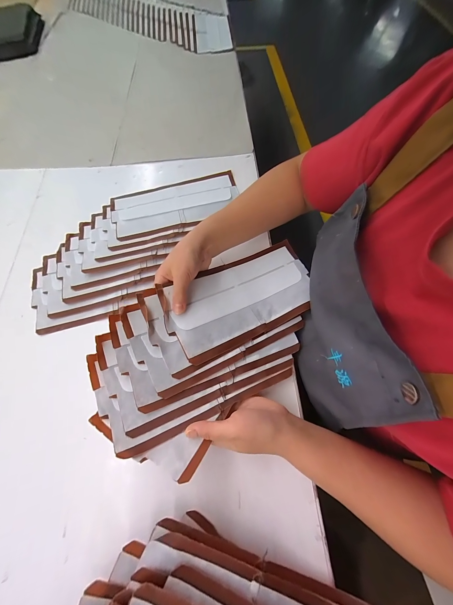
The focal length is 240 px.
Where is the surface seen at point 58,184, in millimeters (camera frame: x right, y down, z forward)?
(-359, -252, 510)

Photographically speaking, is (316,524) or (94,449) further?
(94,449)

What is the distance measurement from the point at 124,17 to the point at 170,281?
3.774 ft

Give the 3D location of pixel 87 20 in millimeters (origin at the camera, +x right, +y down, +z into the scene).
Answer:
(-499, -1009, 852)

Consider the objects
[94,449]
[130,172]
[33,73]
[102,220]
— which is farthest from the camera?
[33,73]

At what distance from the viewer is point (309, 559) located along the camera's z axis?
251 millimetres

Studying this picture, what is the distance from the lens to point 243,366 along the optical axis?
0.316m

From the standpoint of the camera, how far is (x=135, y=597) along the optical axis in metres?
0.200

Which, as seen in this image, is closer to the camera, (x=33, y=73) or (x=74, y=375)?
(x=74, y=375)

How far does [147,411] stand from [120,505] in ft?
0.375

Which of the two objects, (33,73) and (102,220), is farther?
(33,73)

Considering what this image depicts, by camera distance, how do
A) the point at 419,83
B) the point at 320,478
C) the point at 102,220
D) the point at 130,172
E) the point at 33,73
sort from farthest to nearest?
the point at 33,73, the point at 130,172, the point at 102,220, the point at 320,478, the point at 419,83

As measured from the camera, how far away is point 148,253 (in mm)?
409

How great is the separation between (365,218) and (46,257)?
1.613ft

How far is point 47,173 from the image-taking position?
0.509 metres

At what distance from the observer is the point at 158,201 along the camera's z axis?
0.467m

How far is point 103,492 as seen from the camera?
11.05 inches

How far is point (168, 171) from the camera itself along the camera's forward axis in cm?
51.2

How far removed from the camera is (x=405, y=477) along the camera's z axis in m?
0.227

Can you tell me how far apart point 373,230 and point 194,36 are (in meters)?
0.925

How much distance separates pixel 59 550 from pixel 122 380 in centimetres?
19.2

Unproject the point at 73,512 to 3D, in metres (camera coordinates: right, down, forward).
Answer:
(-0.178, 0.244, 0.277)

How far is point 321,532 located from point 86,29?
1444 millimetres
